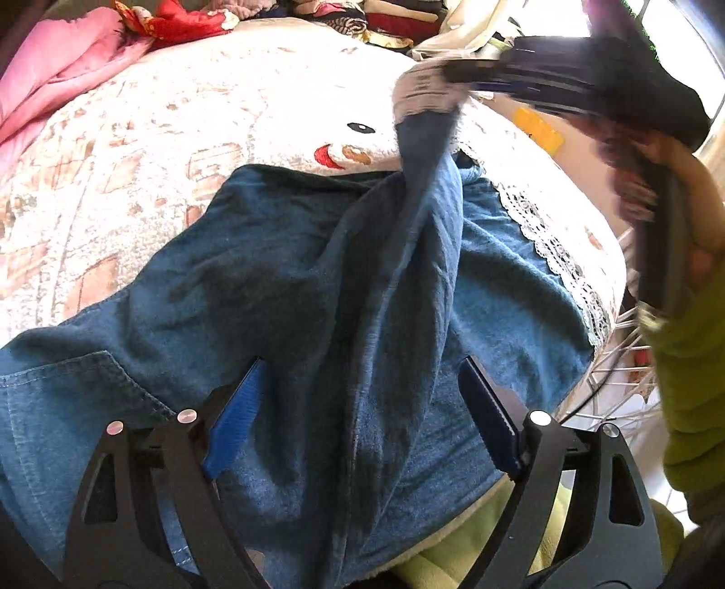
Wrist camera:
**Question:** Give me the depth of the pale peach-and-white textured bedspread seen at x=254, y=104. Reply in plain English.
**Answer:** 249 mm, roughly.

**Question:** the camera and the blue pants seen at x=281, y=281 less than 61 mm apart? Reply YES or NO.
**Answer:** NO

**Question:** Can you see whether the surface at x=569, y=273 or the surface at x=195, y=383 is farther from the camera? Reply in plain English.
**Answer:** It would be the surface at x=569, y=273.

